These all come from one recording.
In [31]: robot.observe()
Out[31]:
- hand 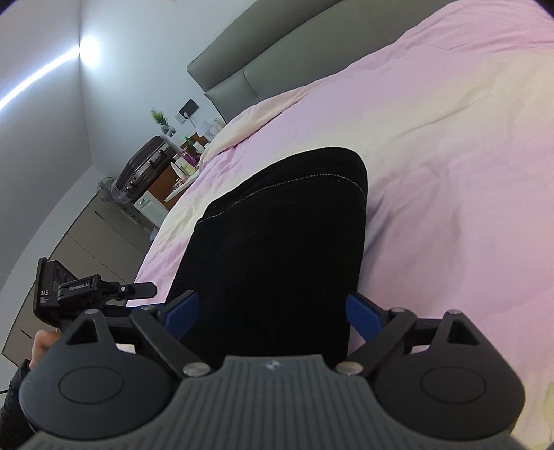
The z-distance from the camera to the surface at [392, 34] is 69.2 cm.
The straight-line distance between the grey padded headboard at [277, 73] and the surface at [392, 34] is 59.3 cm.
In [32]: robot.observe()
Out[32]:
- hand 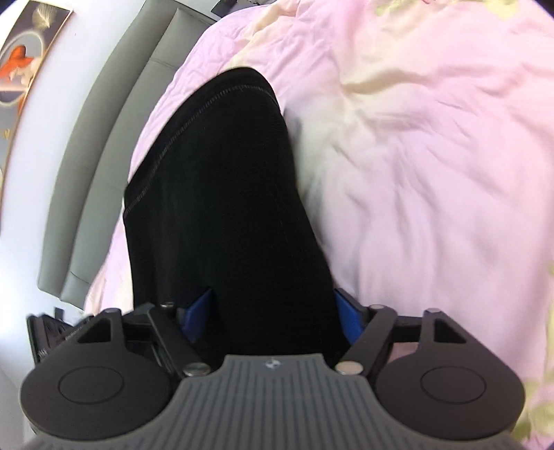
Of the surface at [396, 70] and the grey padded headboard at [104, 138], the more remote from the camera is the grey padded headboard at [104, 138].
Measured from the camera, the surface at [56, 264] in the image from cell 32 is 131.7 cm away.
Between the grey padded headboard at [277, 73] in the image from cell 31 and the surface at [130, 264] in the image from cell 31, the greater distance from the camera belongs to the surface at [130, 264] in the image from cell 31.
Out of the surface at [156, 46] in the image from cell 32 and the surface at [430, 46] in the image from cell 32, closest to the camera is the surface at [430, 46] in the image from cell 32.
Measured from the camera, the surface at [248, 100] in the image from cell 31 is 129.5 cm away.
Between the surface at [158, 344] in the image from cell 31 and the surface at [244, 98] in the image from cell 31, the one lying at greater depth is the surface at [244, 98] in the image from cell 31.
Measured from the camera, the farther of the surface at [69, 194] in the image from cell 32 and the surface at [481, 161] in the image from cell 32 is the surface at [69, 194] in the image from cell 32.
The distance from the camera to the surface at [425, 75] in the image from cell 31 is 39.2 cm.
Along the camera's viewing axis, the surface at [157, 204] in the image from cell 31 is 206.5 cm out.
